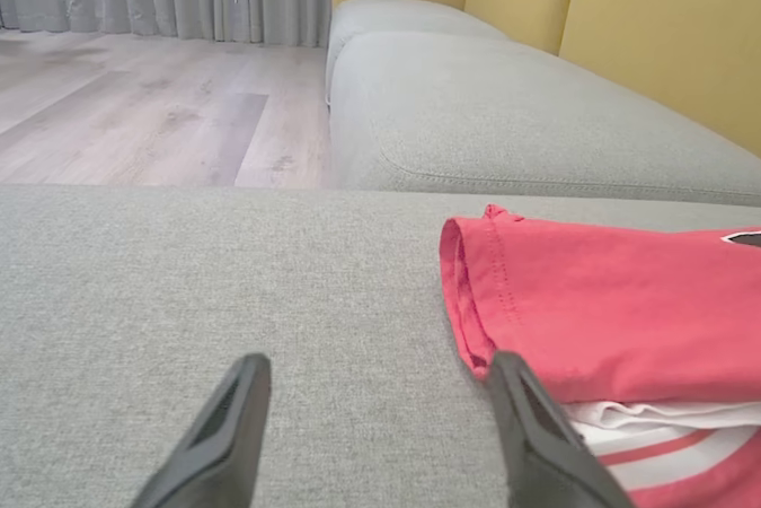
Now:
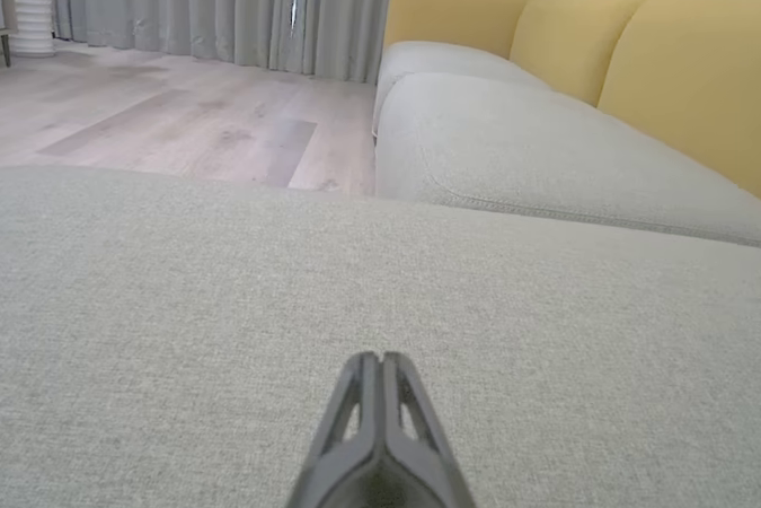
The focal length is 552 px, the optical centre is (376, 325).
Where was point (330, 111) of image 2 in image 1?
[283, 80]
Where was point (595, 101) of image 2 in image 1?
[556, 49]
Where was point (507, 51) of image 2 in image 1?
[462, 1]
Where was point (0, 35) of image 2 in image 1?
out of view
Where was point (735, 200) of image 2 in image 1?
[713, 150]
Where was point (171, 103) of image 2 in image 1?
[112, 86]
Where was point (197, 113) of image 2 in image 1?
[140, 95]
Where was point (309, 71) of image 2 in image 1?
[258, 39]
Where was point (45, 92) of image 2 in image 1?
out of view
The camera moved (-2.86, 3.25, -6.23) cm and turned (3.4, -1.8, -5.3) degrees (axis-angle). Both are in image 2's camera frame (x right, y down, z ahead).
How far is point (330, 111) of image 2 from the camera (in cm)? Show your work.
In image 1: (283, 80)
Lens distortion: small
Corrected for the turn = (283, 80) rotated by (-3.4, 1.8, 5.3) degrees = (324, 113)
Parallax in x = 324 − 330 = -6 px, too small to triangulate
Depth by eye ≈ 260.0 cm
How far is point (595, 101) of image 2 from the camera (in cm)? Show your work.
In image 1: (556, 49)
Lens distortion: small
Corrected for the turn = (556, 49) rotated by (-3.4, 1.8, 5.3) degrees = (593, 104)
Parallax in y = 104 − 101 = 3 px, too small to triangulate
Depth by eye ≈ 162.8 cm
